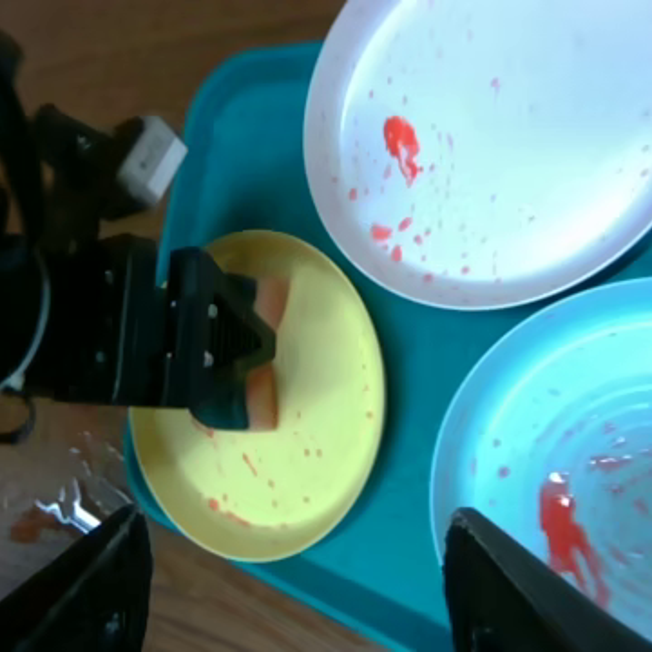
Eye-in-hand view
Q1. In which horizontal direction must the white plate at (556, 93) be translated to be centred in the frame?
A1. Left

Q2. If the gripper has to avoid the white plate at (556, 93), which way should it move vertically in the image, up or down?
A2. Down

